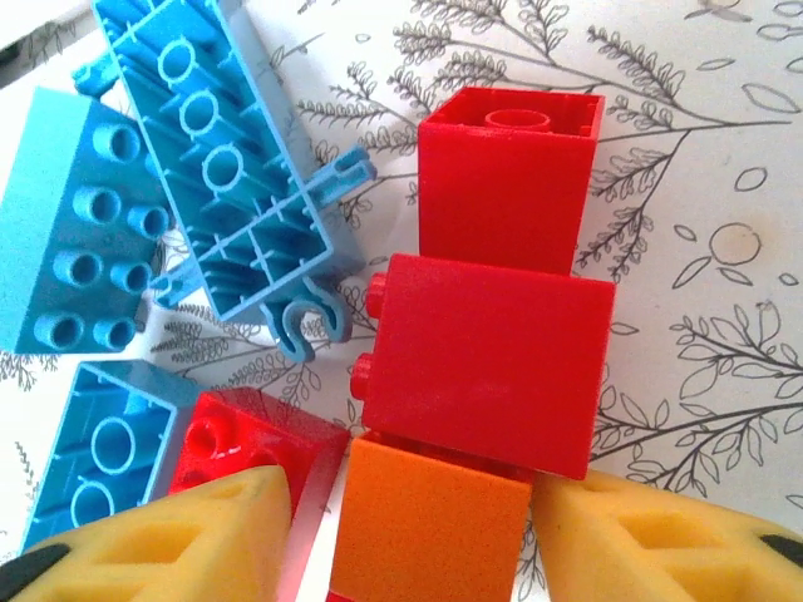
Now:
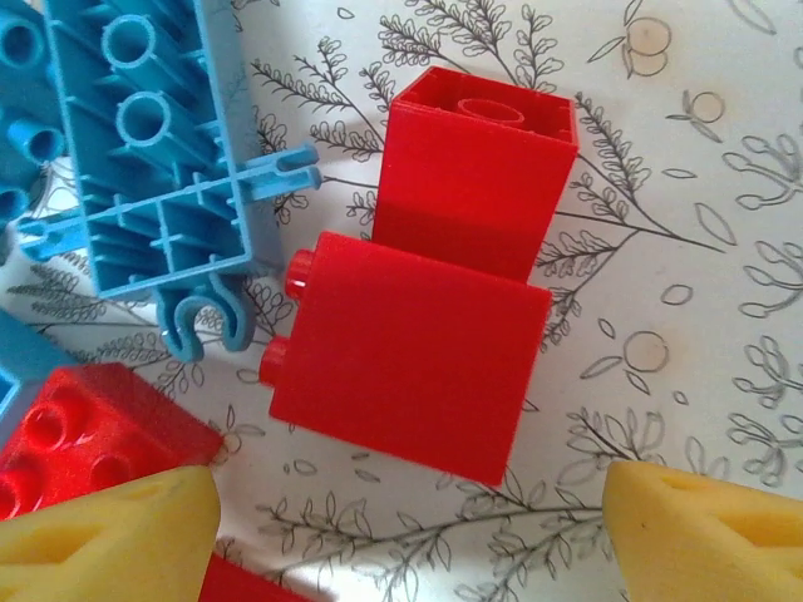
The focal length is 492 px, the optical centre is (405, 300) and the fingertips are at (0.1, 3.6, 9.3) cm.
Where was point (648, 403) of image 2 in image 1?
[753, 294]
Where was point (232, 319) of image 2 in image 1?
[331, 314]
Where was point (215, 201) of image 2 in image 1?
[293, 218]
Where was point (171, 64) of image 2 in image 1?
[234, 122]
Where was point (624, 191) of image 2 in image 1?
[662, 99]
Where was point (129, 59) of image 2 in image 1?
[202, 126]
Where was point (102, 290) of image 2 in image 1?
[221, 314]
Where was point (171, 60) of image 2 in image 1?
[234, 119]
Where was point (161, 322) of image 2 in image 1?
[273, 333]
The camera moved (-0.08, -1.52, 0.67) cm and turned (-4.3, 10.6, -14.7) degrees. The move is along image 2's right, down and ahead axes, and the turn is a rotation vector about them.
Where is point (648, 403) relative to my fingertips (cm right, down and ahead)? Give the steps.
Match in image 1: (753, 294)
Lens distortion: small
With the camera's turn undone = (753, 294) rotated by (4.3, -10.6, 14.7) degrees = (627, 328)
Parallax in y = 328 − 403 = -75 px
Pixels from centre = 328 − 300 = 28 px
Depth = (focal length × move down − pixels from centre × move ahead) / parallax = (492 × (-1.52) − 28 × 0.67) / (-75) = (-747.84 − 18.76) / (-75) = -766.6 / (-75) = 10.2 cm
Right of the camera = (x − centre x) × depth / focal length = (648 − 405) × 10.2 / 492 = 5.0 cm
Down from the camera = (y − centre y) × depth / focal length = (403 − 300) × 10.2 / 492 = 2.1 cm
From the fingertips = (right, down, depth) − fingertips = (5.0, 2.1, 10.2) − (0.1, 3.6, 9.3) = (4.9, -1.5, 0.9) cm
Is that point where the fingertips would close? maybe
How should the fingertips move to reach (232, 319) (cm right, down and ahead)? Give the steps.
Match in image 1: (331, 314)
Lens distortion: small
With the camera's turn undone = (331, 314) rotated by (4.3, -10.6, 14.7) degrees = (238, 245)
Parallax in y = 245 − 319 = -74 px
Pixels from centre = 245 − 300 = -55 px
Depth = (focal length × move down − pixels from centre × move ahead) / parallax = (492 × (-1.52) − (-55) × 0.67) / (-74) = (-747.84 − (-36.85)) / (-74) = -710.99 / (-74) = 9.6 cm
Right of the camera = (x − centre x) × depth / focal length = (232 − 405) × 9.6 / 492 = -3.4 cm
Down from the camera = (y − centre y) × depth / focal length = (319 − 300) × 9.6 / 492 = 0.4 cm
From the fingertips = (right, down, depth) − fingertips = (-3.4, 0.4, 9.6) − (0.1, 3.6, 9.3) = (-3.5, -3.2, 0.3) cm
Is that point where the fingertips would close? no
